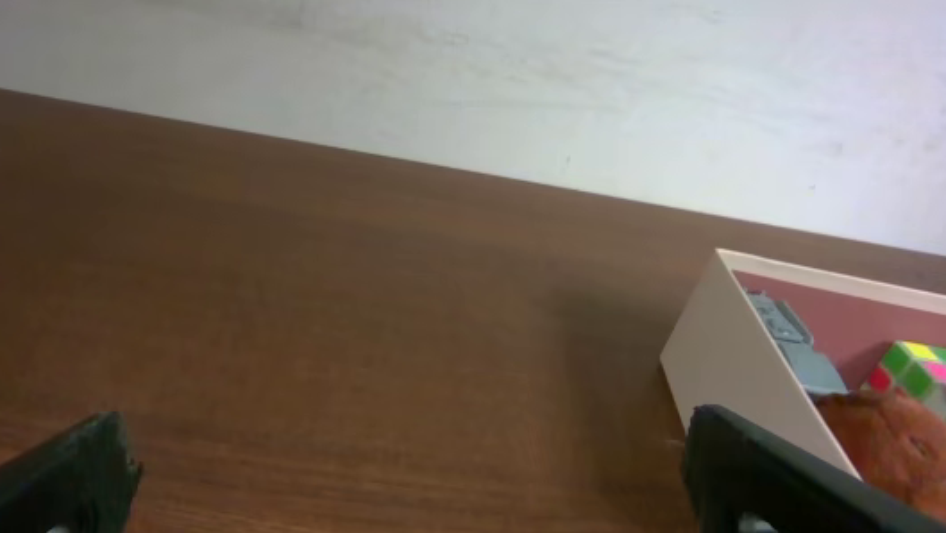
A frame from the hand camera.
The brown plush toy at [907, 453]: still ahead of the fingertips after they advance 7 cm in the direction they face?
Yes

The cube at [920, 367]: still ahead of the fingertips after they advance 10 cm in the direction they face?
Yes

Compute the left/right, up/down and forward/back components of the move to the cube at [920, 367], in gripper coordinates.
The fingertips will meet the cube at [920, 367] after a gripper-frame move of 30.7 cm right, 15.4 cm down and 20.8 cm forward.

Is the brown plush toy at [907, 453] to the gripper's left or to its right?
The brown plush toy at [907, 453]? right.

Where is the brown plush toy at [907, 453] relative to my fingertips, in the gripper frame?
Move the gripper 21.7 cm right, 12.6 cm down and 11.4 cm forward.

